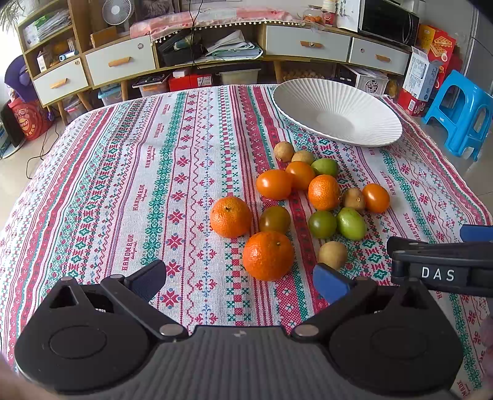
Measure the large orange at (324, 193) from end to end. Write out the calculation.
Real size ~ 3.6 cm
Opposite edges: (324, 174), (324, 210)
Size in pixels = 210 - 174 = 36 px
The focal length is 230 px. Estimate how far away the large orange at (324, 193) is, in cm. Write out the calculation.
Depth = focal length * real size / size in pixels = 230 * 3.6 / 36 = 23.0 cm
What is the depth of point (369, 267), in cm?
19.1
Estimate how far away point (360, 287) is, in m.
0.081
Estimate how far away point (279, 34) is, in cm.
86.9
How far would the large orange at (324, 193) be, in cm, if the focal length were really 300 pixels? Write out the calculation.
Depth = focal length * real size / size in pixels = 300 * 3.6 / 36 = 30.0 cm
